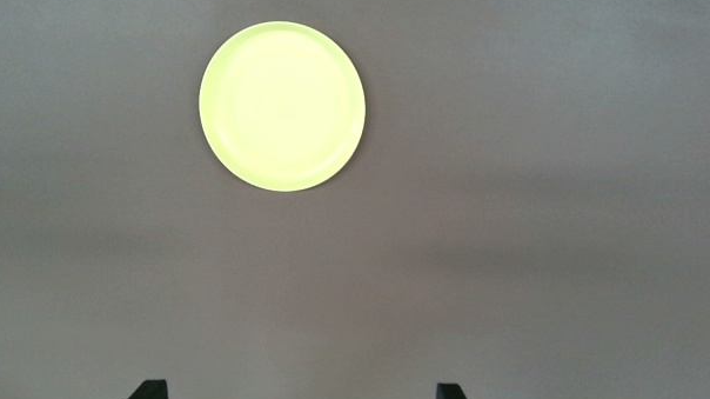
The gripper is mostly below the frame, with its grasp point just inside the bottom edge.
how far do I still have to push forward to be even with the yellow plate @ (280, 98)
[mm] 374 mm
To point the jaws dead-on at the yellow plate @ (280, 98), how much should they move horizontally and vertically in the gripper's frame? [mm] 50 mm to the left, 166 mm up
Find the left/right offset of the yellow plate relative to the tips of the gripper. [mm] 50 mm to the left
